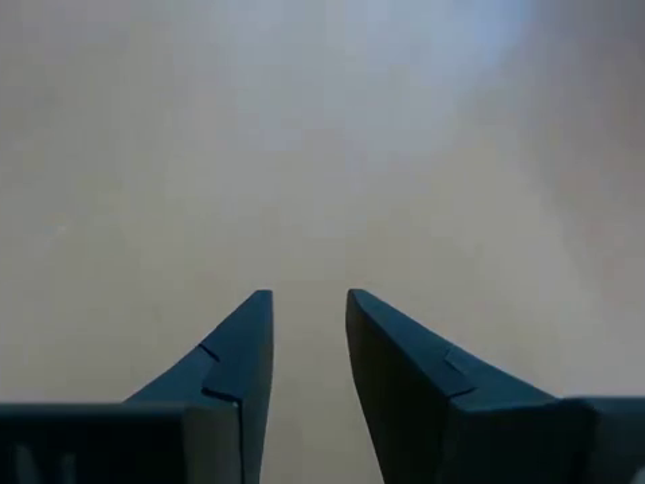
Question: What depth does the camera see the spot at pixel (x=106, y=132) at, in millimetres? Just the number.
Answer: 219

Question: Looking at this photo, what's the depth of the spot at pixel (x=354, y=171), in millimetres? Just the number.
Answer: 206

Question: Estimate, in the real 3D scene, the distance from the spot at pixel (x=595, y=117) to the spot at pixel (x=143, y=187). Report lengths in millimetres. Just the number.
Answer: 227

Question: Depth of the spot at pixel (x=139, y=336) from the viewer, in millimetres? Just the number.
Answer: 151

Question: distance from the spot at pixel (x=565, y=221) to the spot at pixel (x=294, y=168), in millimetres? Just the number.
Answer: 117

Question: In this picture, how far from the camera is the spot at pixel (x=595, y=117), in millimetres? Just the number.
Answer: 234

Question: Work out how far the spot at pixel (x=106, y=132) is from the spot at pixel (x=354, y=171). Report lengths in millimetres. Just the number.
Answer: 130

